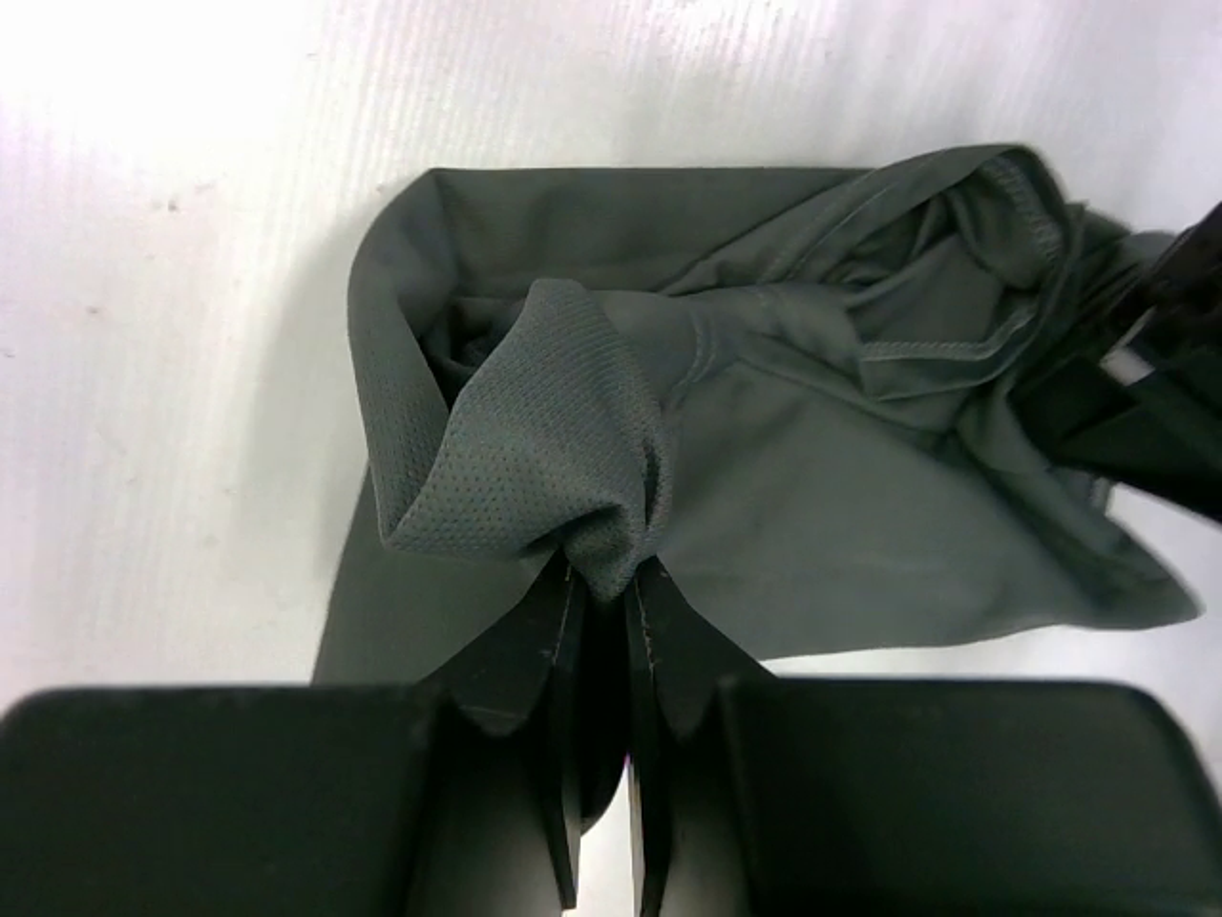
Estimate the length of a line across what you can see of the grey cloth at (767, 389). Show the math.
Real size ~ 16.6 cm
Edges: (758, 168), (779, 653)
Size in the image = sqrt((779 - 758)**2 + (653 - 168)**2) = 485 px
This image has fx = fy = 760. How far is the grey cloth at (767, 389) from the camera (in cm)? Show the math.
Depth = focal length * real size / size in the image = 760 * 16.6 / 485 = 26.0 cm
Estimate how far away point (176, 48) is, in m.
0.190
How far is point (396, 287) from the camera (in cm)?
20.2
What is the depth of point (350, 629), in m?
0.238
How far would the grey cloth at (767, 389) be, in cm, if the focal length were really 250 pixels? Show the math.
Depth = focal length * real size / size in the image = 250 * 16.6 / 485 = 8.6 cm
